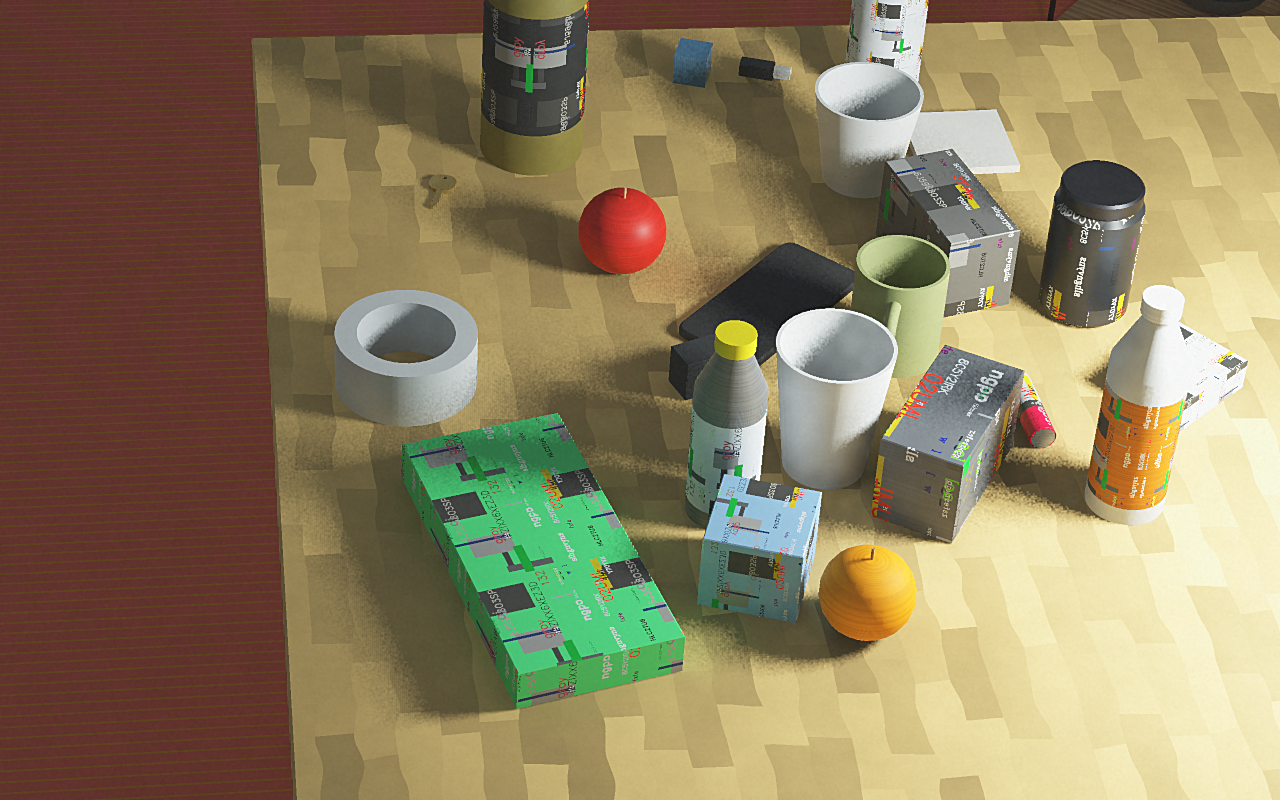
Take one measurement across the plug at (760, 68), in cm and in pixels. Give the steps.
Physical size ≈ 4.6 cm
Endpoints: (739, 65), (790, 74)
Size in the image = √((790 − 739)² + (74 − 65)²) = 52 px
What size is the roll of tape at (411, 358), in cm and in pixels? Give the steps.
Physical size ≈ 10.7 cm
Endpoints: (335, 358), (476, 358)
Size in the image = 476 − 335 = 141 px
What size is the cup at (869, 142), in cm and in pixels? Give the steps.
Physical size ≈ 11.7 cm
Endpoints: (869, 62), (869, 197)
Size in the image = 197 − 62 = 135 px
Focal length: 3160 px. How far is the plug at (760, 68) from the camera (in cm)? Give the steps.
Distance = focal length × physical size / size in the image = 3160 × 4.6 / 52 = 279.5 cm
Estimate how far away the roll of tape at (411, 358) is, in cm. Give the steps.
Distance = focal length × physical size / size in the image = 3160 × 10.7 / 141 = 239.8 cm
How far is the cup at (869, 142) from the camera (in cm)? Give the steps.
Distance = focal length × physical size / size in the image = 3160 × 11.7 / 135 = 273.9 cm
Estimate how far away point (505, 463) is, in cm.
233.1
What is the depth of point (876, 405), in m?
2.335
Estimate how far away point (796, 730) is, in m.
2.178
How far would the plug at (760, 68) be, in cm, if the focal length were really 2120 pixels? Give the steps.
Distance = focal length × physical size / size in the image = 2120 × 4.6 / 52 = 187.5 cm
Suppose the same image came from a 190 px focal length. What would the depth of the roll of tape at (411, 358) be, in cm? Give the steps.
Distance = focal length × physical size / size in the image = 190 × 10.7 / 141 = 14.4 cm
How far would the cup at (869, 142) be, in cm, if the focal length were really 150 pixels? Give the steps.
Distance = focal length × physical size / size in the image = 150 × 11.7 / 135 = 13.0 cm
